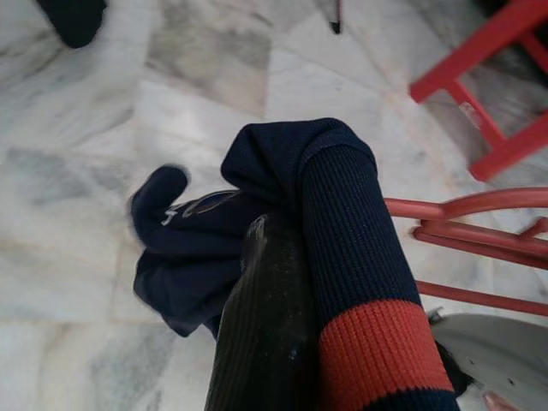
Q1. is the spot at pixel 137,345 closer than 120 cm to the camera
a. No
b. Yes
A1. b.

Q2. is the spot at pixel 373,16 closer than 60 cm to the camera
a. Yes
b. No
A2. b.

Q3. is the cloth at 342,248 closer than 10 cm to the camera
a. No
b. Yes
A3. b.

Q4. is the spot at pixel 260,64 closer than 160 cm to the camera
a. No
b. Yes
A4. b.

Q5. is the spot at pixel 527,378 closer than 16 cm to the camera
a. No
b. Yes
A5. a.

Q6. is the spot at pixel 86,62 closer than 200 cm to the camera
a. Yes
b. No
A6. a.

